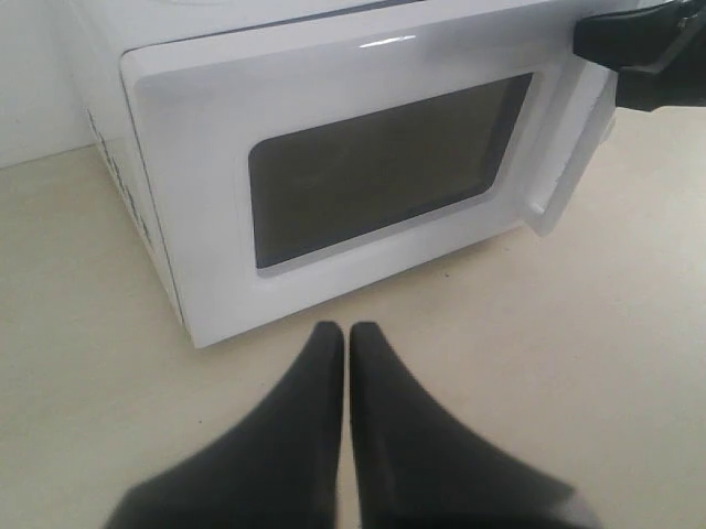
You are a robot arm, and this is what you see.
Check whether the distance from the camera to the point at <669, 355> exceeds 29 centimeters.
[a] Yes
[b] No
a
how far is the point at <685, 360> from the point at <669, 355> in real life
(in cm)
1.4 centimeters
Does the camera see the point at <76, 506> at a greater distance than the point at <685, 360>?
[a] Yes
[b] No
b
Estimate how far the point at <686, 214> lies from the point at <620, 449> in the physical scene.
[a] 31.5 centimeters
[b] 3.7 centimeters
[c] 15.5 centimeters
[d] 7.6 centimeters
a
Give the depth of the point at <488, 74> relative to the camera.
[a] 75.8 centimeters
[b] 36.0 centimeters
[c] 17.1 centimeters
b
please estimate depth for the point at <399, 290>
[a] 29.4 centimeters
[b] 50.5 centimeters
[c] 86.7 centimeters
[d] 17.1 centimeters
b
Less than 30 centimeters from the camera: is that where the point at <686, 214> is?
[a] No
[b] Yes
a
